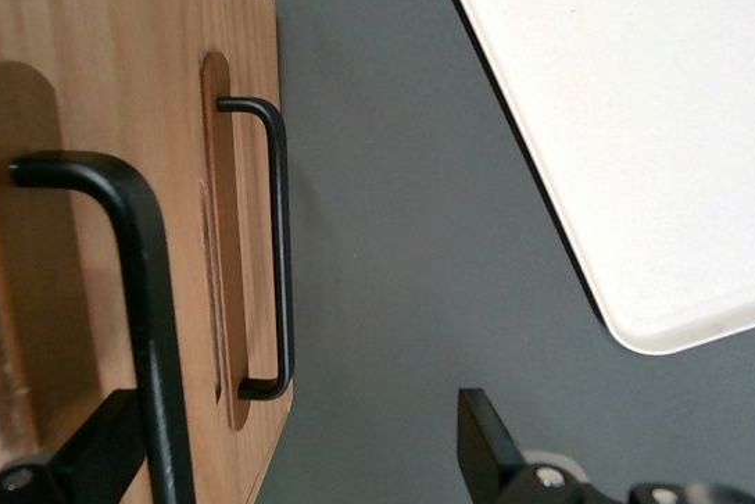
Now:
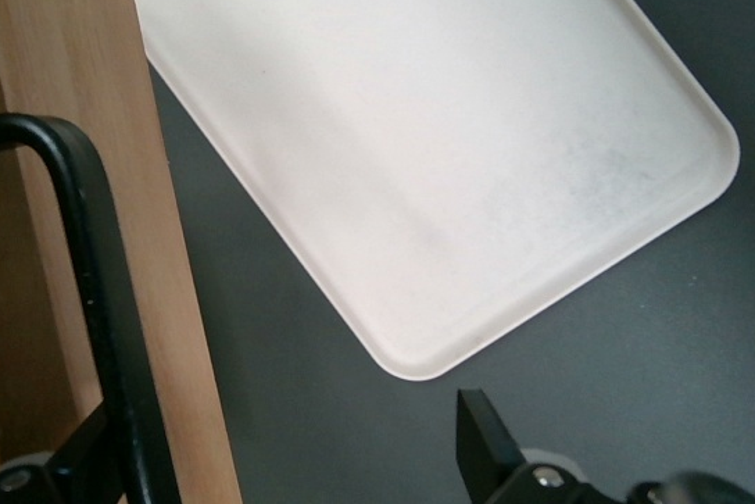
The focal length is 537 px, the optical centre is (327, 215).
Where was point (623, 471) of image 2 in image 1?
out of view
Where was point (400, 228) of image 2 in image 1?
[673, 205]
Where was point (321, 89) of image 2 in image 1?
[635, 43]
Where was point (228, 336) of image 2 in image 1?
[447, 280]
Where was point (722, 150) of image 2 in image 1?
out of view
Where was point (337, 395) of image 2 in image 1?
[549, 352]
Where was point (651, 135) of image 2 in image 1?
out of view
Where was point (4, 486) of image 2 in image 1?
on the gripper
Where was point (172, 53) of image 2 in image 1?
out of view
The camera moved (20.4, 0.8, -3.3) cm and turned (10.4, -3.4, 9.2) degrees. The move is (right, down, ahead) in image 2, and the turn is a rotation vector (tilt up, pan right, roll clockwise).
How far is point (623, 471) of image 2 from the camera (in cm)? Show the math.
Same point in image 1: out of view, so can't triangulate
Estimated depth ≈ 36.6 cm
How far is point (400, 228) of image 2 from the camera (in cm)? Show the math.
Same point in image 1: (673, 205)
Lens distortion: small
With the camera's turn undone = (673, 205) rotated by (-10.4, 3.4, -9.2) degrees = (723, 244)
Parallax in x = 723 - 400 = 323 px
Pixels from centre = 723 - 327 = 396 px
Depth = (focal length * move right - pixels from centre * move ahead) / parallax = (537 * 20.4 - 396 * (-3.3)) / 323 = (10954.8 - (-1306.8)) / 323 = 12261.6 / 323 = 38.0 cm
